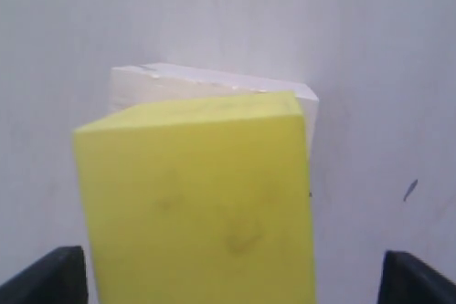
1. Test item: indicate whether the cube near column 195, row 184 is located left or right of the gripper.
To reach the cube near column 195, row 184, the hand has to go left.
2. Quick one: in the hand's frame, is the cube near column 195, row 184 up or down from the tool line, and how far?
In the gripper's frame, the cube near column 195, row 184 sits relative to its pointing line, up or down, at 1.1 inches up.
